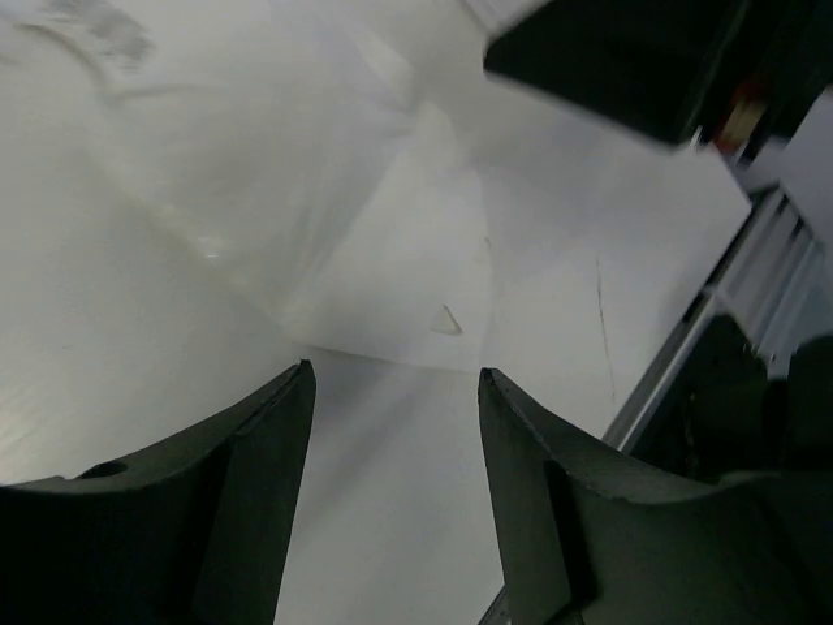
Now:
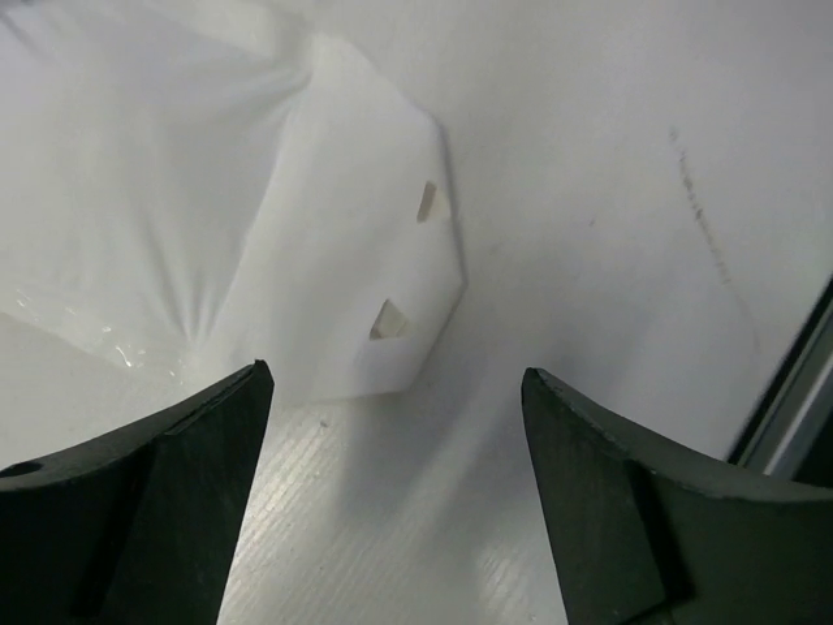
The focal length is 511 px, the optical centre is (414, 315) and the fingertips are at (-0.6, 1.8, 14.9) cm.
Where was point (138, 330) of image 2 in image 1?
[264, 260]
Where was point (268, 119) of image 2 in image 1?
[388, 144]
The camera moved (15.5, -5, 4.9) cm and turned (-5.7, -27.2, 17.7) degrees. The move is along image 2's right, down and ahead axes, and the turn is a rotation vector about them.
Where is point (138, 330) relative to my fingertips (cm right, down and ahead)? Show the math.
Same point in image 1: (264, 260)
Lens distortion: small
Without the rotation = (264, 260) rotated by (5.7, 27.2, -17.7) degrees = (490, 220)
Parallax in x = 490 − 138 = 352 px
Pixels from centre = 490 − 414 = 76 px
Depth = (focal length × move right − pixels from centre × move ahead) / parallax = (511 × 15.5 − 76 × 4.9) / 352 = (7920.5 − 372.4) / 352 = 7548.1 / 352 = 21.4 cm
Right of the camera = (x − centre x) × depth / focal length = (138 − 414) × 21.4 / 511 = -11.6 cm
Down from the camera = (y − centre y) × depth / focal length = (330 − 315) × 21.4 / 511 = 0.6 cm
From the fingertips = (right, down, depth) − fingertips = (-11.6, 0.6, 21.4) − (-0.6, 1.8, 14.9) = (-11.0, -1.2, 6.5) cm
Between the fingers? no
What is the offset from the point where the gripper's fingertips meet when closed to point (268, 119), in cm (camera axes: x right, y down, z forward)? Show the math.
Same point in image 1: (388, 144)
Lens distortion: small
Without the rotation = (388, 144) rotated by (5.7, 27.2, -17.7) degrees = (576, 49)
Parallax in x = 576 − 268 = 308 px
Pixels from centre = 576 − 414 = 162 px
Depth = (focal length × move right − pixels from centre × move ahead) / parallax = (511 × 15.5 − 162 × 4.9) / 308 = (7920.5 − 793.8) / 308 = 7126.7 / 308 = 23.1 cm
Right of the camera = (x − centre x) × depth / focal length = (268 − 414) × 23.1 / 511 = -6.6 cm
Down from the camera = (y − centre y) × depth / focal length = (119 − 315) × 23.1 / 511 = -8.9 cm
From the fingertips = (right, down, depth) − fingertips = (-6.6, -8.9, 23.1) − (-0.6, 1.8, 14.9) = (-6.0, -10.7, 8.2) cm
Between the fingers? no
